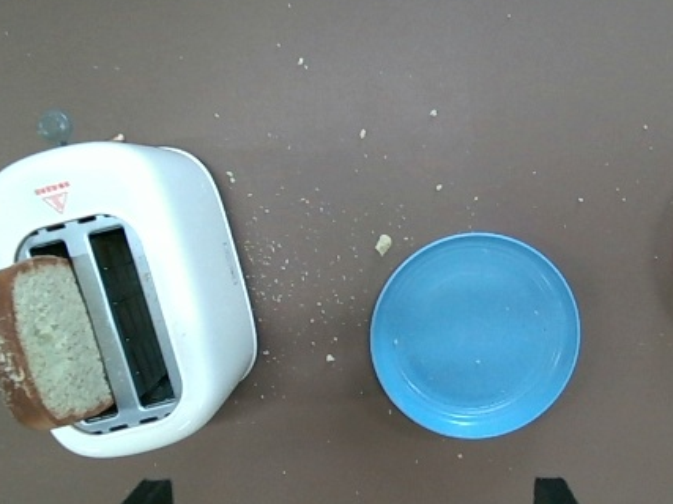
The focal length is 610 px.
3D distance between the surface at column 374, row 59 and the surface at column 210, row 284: 26 cm
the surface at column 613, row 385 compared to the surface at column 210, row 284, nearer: the surface at column 210, row 284
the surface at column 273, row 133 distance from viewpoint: 58 cm
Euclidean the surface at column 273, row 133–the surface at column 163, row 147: 10 cm
